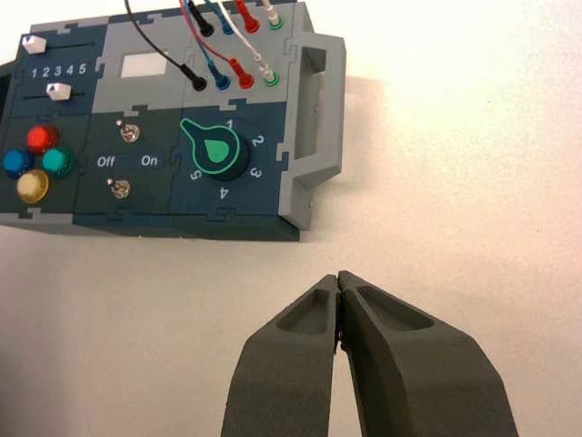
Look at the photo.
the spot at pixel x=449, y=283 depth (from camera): 34.2 cm
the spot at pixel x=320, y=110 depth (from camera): 35.1 cm
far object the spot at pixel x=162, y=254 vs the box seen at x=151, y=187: the spot at pixel x=162, y=254
